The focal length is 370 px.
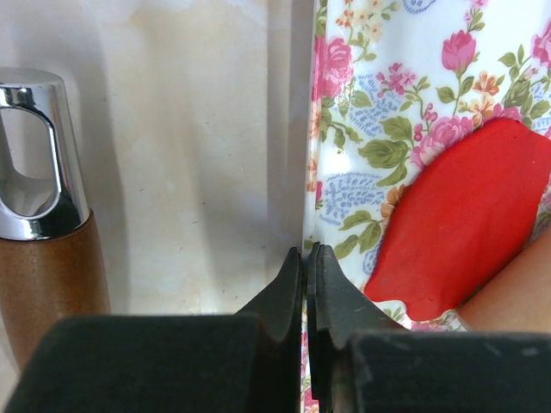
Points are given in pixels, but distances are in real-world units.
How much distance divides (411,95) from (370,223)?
5.4 cm

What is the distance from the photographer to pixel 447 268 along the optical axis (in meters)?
0.18

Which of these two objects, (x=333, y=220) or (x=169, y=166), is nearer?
(x=169, y=166)

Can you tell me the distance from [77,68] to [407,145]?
11.2 centimetres

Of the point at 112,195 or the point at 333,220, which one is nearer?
the point at 112,195

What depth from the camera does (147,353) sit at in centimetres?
3.3

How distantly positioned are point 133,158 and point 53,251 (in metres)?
0.04

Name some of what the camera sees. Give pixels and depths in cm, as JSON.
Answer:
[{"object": "floral tray", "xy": [389, 86], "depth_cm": 13.0}]

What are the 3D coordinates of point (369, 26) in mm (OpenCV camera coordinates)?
(31, -59, 119)

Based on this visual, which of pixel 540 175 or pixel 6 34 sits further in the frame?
pixel 540 175

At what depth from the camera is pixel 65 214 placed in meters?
0.10

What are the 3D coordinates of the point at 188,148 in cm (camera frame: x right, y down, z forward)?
(-2.7, -1.8, 12.1)

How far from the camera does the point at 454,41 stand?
0.13 meters

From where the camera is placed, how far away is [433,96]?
5.41 inches

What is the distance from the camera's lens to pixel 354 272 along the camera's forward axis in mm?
163

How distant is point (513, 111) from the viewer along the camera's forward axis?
0.503 feet

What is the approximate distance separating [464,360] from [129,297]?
12.8 centimetres

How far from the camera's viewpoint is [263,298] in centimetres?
9.2
